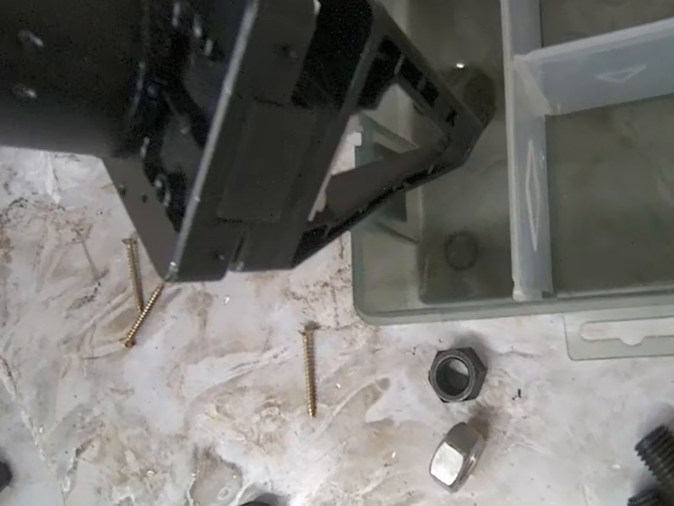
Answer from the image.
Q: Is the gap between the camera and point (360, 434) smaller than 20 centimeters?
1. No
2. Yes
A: 1
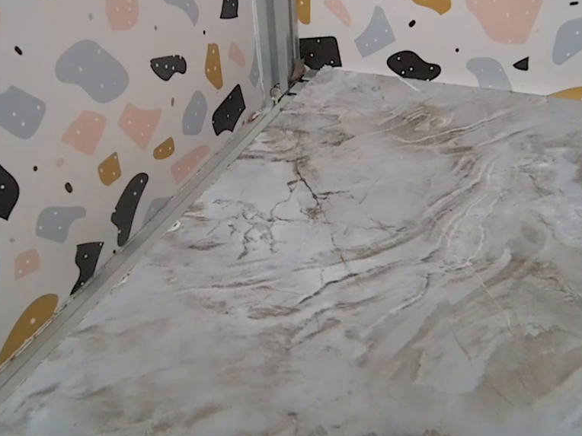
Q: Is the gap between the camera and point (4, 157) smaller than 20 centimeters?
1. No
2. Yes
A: 1
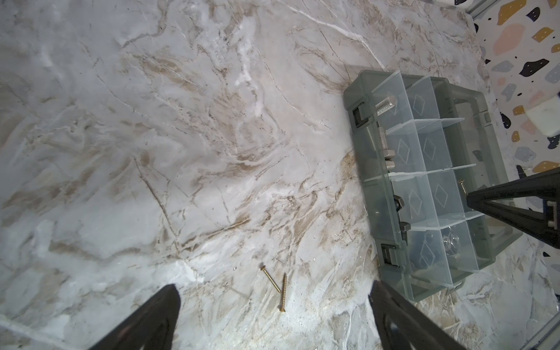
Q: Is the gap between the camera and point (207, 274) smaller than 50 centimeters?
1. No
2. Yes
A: 2
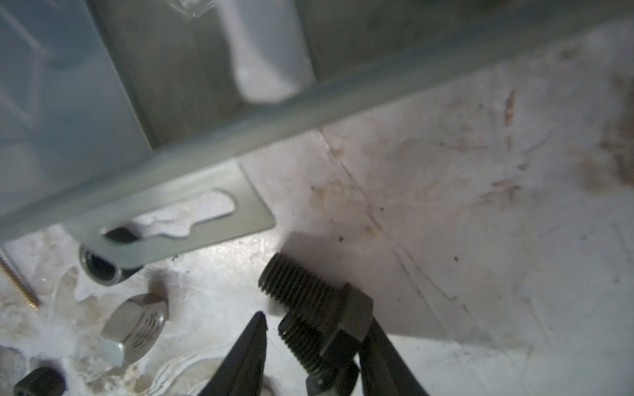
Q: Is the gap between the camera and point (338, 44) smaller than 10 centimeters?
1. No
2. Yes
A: 2
